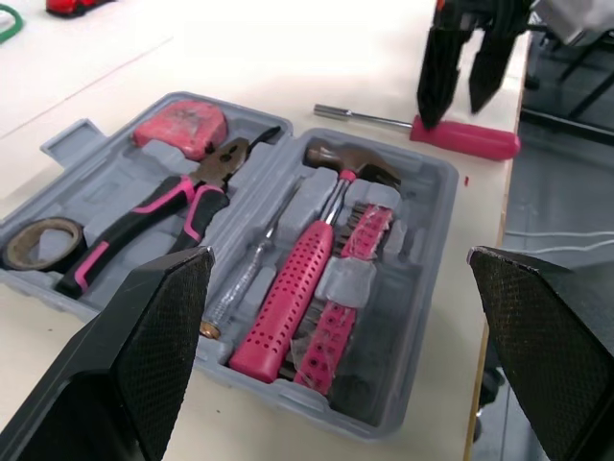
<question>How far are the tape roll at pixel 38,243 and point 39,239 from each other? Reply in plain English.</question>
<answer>Between the tape roll at pixel 38,243 and point 39,239, the distance is 0.3 cm.</answer>
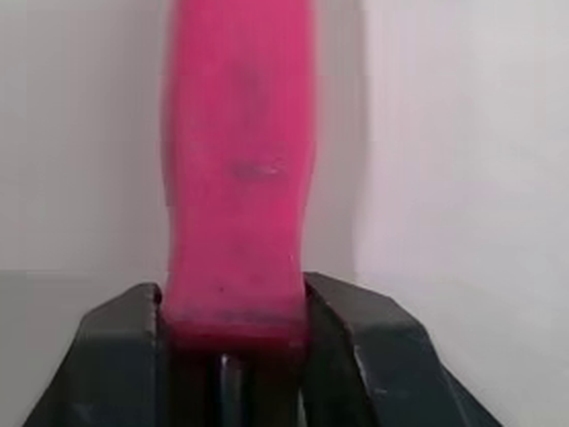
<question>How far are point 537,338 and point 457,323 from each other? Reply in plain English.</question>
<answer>Between point 537,338 and point 457,323, the distance is 1.0 cm.</answer>
